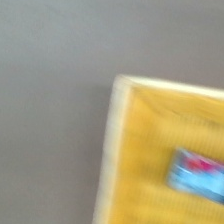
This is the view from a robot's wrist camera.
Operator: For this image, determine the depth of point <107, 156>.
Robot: 475 mm
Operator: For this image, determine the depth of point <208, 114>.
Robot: 424 mm
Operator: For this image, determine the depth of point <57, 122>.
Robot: 485 mm
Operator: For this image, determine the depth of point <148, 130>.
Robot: 445 mm
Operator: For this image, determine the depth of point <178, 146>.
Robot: 450 mm
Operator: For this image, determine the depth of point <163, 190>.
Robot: 461 mm
